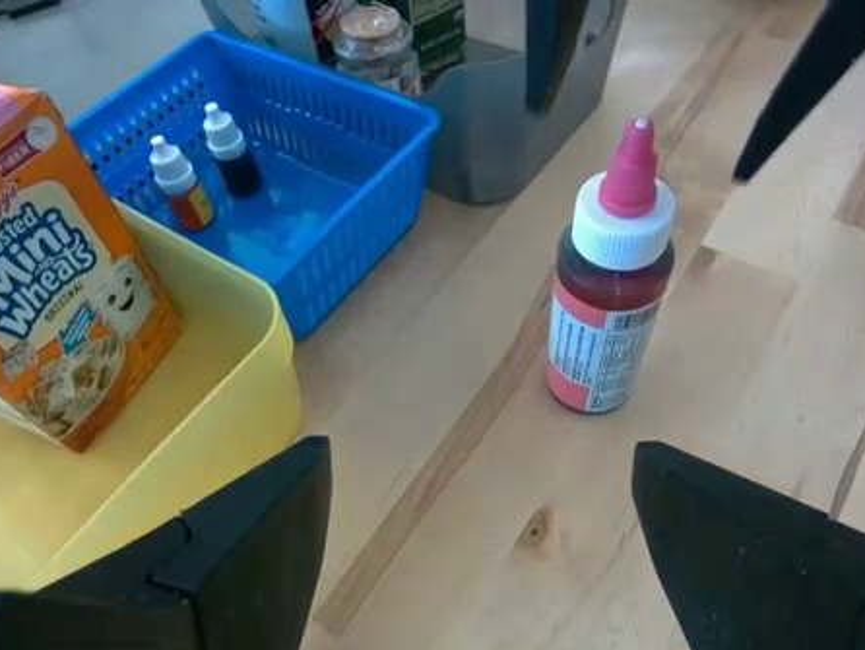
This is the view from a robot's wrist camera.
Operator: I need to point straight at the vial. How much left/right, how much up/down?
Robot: Right by 4.3 centimeters, up by 1.0 centimeters.
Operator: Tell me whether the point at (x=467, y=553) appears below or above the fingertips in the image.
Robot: Below.
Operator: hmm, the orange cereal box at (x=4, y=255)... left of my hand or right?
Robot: Left.
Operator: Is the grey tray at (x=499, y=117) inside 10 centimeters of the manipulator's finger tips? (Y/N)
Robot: N.
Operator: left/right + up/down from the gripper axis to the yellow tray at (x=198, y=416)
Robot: Left by 7.8 centimeters, down by 2.6 centimeters.
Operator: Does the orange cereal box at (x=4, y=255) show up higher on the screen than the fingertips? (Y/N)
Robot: Y.
